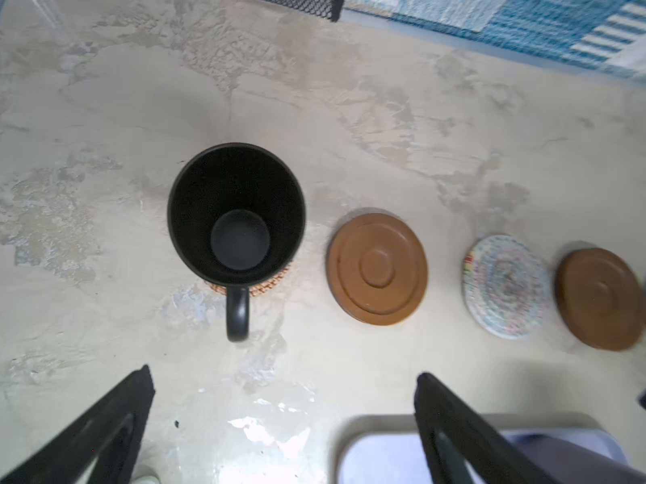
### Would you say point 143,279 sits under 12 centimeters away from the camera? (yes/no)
No.

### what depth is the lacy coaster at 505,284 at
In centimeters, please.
About 33.8 centimeters.

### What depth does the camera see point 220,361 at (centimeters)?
About 24.5 centimeters.

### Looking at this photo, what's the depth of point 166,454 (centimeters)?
About 22.1 centimeters.

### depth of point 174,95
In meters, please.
About 0.273 meters.

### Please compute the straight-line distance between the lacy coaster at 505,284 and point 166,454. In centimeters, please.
About 37.7 centimeters.

